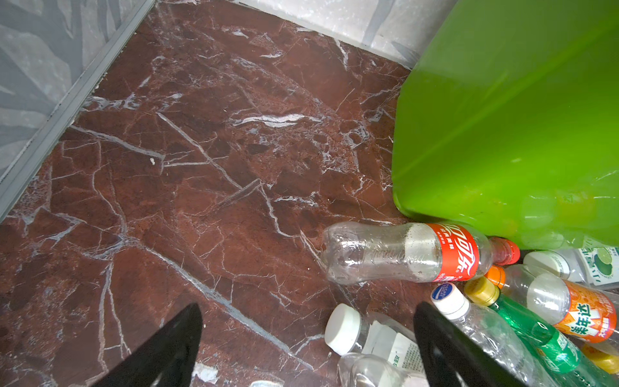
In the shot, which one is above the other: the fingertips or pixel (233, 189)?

Pixel (233, 189).

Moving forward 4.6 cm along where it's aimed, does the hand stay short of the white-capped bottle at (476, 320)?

Yep.

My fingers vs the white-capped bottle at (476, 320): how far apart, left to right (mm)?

Right by 176 mm.

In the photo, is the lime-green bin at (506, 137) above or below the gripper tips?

Above.

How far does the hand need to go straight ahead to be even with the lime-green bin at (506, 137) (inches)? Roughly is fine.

4 in.

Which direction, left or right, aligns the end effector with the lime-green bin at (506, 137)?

Right.

